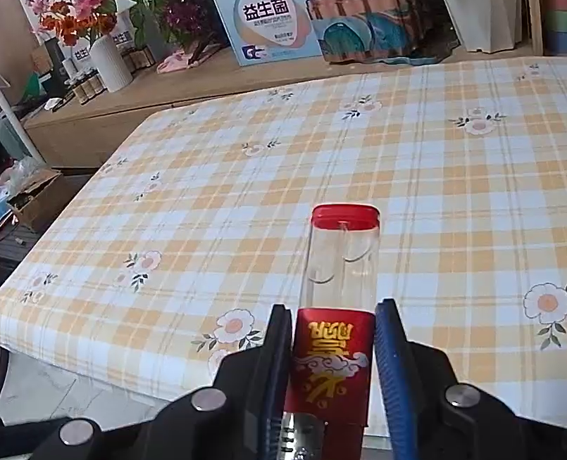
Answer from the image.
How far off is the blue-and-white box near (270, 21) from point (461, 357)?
87.2 cm

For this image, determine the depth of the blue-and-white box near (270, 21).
92.2 cm

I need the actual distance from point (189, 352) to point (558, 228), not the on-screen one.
35.4 cm

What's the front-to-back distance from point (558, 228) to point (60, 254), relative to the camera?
26.2 cm

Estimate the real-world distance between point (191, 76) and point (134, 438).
120.5 cm

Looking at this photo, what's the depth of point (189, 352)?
38.2 cm

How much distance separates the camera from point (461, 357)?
28.8 cm

